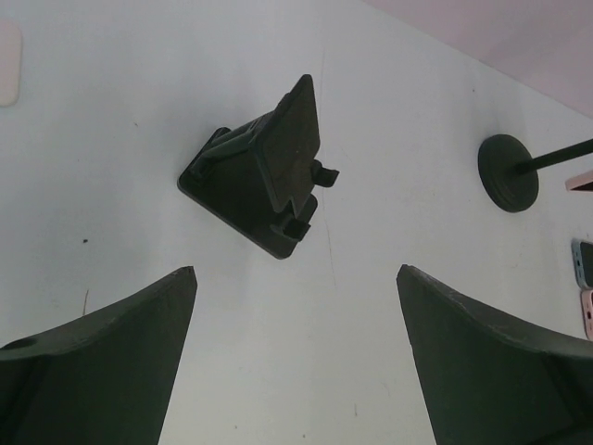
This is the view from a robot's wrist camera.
Looking from the camera, how much further away is the surface at x=496, y=52 than the surface at x=231, y=281? Reply in plain English. How much farther the surface at x=496, y=52 is than the surface at x=231, y=281 from the camera: 220 mm.
How much farther from the viewer is the surface at x=263, y=154 than the surface at x=462, y=377? Reply in plain English. From the camera, the surface at x=263, y=154 is more distant than the surface at x=462, y=377 by 116 mm.
The surface at x=18, y=159 is how far from the camera? Reply in plain English. The range from the camera to the surface at x=18, y=159 is 246 mm.
Find the distance between the surface at x=84, y=260 and the camera. Reply in plain English. The range from the camera to the surface at x=84, y=260 is 252 mm.
Report the depth value at the surface at x=32, y=43. Reply in plain English. The camera depth at the surface at x=32, y=43 is 265 mm.
